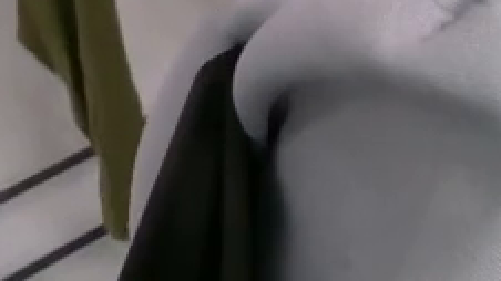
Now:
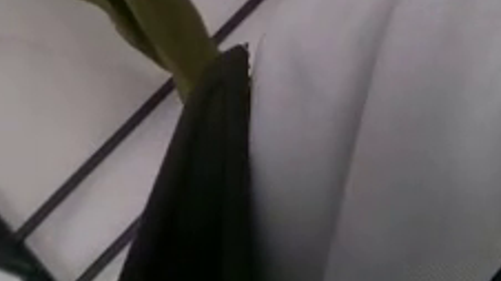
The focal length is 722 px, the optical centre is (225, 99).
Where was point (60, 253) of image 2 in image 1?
out of view
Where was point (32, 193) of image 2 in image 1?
out of view
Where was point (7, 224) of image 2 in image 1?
out of view
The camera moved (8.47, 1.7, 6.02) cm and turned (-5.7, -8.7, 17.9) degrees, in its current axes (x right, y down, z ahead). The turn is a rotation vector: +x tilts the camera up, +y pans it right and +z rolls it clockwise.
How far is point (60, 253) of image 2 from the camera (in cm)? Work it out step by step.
Match in image 1: out of view, so can't triangulate
Estimated depth ≈ 120.4 cm
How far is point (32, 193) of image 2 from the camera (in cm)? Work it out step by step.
Match in image 1: out of view, so can't triangulate
Estimated depth ≈ 126.5 cm
